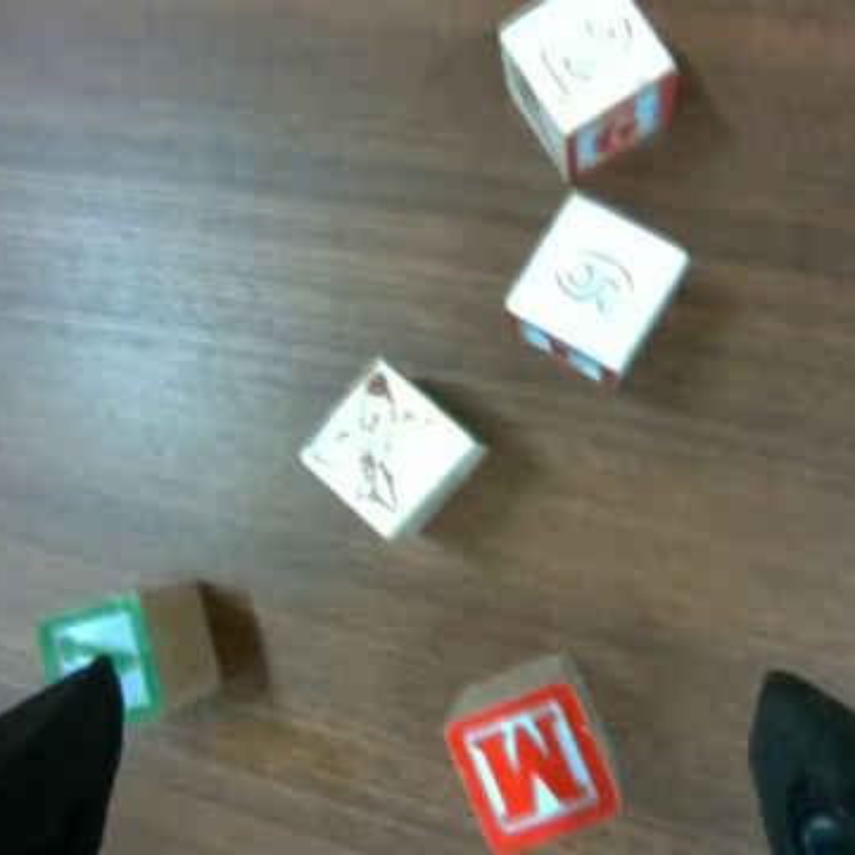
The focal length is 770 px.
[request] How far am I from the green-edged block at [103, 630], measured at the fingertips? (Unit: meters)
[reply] 0.118 m, roughly.
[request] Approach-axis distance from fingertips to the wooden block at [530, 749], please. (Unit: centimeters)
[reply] Still 4.9 cm.
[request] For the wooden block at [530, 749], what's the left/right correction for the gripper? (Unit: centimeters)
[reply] Close to 2.0 cm to the right.
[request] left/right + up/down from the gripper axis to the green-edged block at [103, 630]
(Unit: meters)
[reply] The gripper should go 0.079 m to the left and 0.048 m down.
